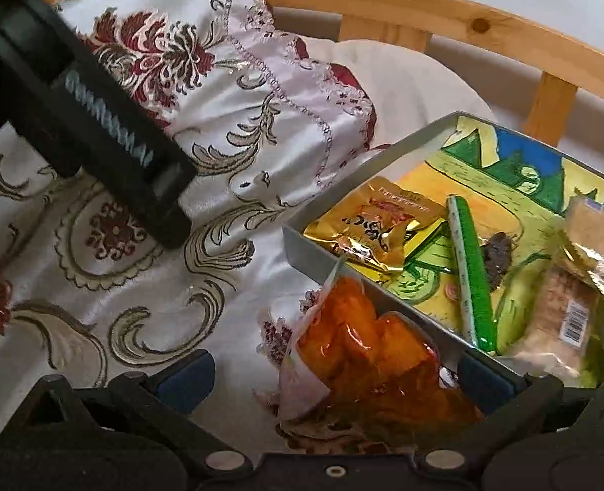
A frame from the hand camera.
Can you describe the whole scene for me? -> A black gripper is over a pale fabric with an ornate floral pattern, with a clear bag of something orange between its jaws. To the right is an open grey box with a colourful painted inside, holding several packaged items. A wooden rail and a pale wall are behind.
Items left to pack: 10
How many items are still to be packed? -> There are 10 items left to pack.
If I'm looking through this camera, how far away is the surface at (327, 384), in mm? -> Close to 146 mm.
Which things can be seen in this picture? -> Gripper, patterned fabric, orange-filled bag, open box, gold packet, green stick-shaped package, wooden rail
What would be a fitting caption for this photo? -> A gripper reaches toward a clear bag of orange contents beside a box of packaged items.
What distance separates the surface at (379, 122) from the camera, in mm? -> 366 mm, roughly.
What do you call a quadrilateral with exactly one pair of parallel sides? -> A trapezoid (or trapezium)
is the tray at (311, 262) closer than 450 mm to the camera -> Yes.
